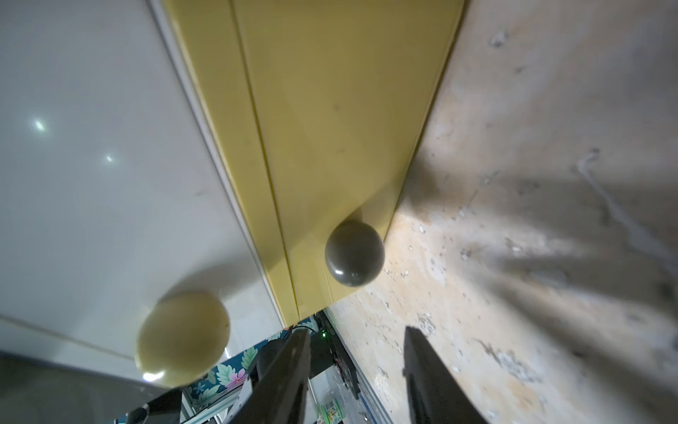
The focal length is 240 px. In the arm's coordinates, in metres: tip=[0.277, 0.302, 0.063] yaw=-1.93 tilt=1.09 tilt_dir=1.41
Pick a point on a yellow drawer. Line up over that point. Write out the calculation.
Yellow drawer: at (316, 77)
Where the gripper would land: (449, 286)
Offset right in the picture ≈ -0.022 m
Offset up in the picture ≈ 0.087 m
Picture right, in the arm's axes = (cos(yaw), sin(yaw)) = (cos(-1.93), sin(-1.93)) = (-0.352, -0.936)
Picture up, in the arm's axes = (-sin(yaw), cos(yaw)) = (0.936, -0.352)
Move = offset right × picture right + offset up × picture up = -0.022 × (-0.352, -0.936) + 0.087 × (0.936, -0.352) = (0.089, -0.010) m
Target = tip + move = (0.277, 0.302) + (0.089, -0.010) = (0.366, 0.292) m
Length of the move = √(0.089² + (-0.010)²) = 0.090 m
Lined up to begin with (within 0.02 m)? 0.090 ≥ 0.02, so no
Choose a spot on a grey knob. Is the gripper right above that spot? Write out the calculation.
Grey knob: at (354, 249)
Where the gripper would land: (449, 286)
Offset right in the picture ≈ -0.024 m
Offset up in the picture ≈ 0.021 m
Picture right, in the arm's axes = (cos(yaw), sin(yaw)) = (cos(-1.93), sin(-1.93)) = (-0.352, -0.936)
Picture up, in the arm's axes = (-sin(yaw), cos(yaw)) = (0.936, -0.352)
Move = offset right × picture right + offset up × picture up = -0.024 × (-0.352, -0.936) + 0.021 × (0.936, -0.352) = (0.028, 0.015) m
Target = tip + move = (0.277, 0.302) + (0.028, 0.015) = (0.305, 0.317) m
Length of the move = √(0.028² + 0.015²) = 0.032 m
Lined up (within 0.02 m)? 0.032 ≥ 0.02, so no
